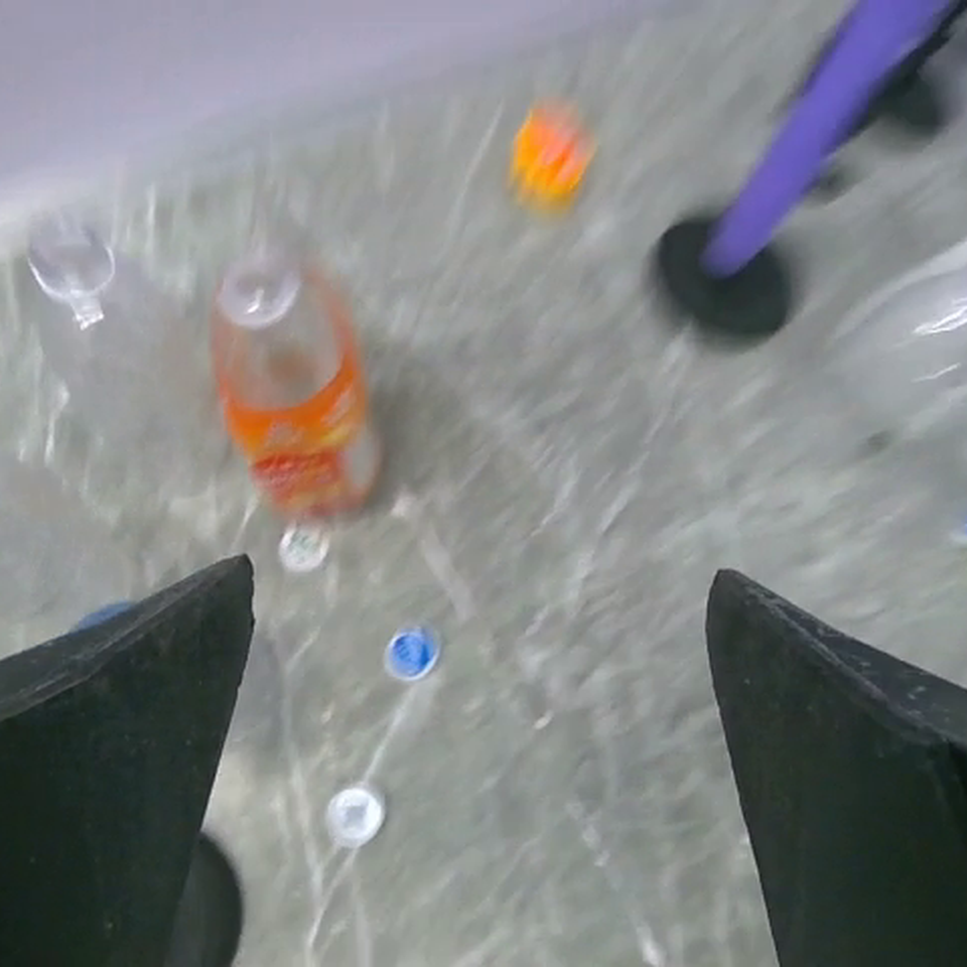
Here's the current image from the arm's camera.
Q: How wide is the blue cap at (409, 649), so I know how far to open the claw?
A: Around 3.2 centimeters across.
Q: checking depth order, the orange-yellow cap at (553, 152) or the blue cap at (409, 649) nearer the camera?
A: The blue cap is closer to the camera.
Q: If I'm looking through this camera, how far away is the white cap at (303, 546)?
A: Roughly 49.1 centimeters.
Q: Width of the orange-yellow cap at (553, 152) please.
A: 5.9 centimeters wide.
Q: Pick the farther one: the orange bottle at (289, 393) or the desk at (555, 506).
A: The desk.
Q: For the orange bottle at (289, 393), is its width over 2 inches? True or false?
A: True
